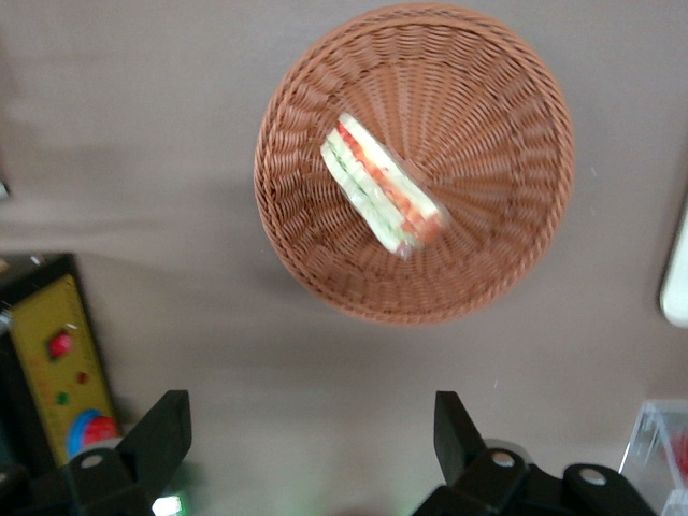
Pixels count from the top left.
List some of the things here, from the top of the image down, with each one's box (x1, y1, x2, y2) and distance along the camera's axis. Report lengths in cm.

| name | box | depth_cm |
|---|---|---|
| brown wicker basket | [255, 3, 573, 325] | 40.2 |
| wrapped sandwich | [320, 113, 448, 259] | 32.1 |
| yellow black control box | [0, 254, 118, 475] | 42.6 |
| clear plastic container | [620, 400, 688, 516] | 53.6 |

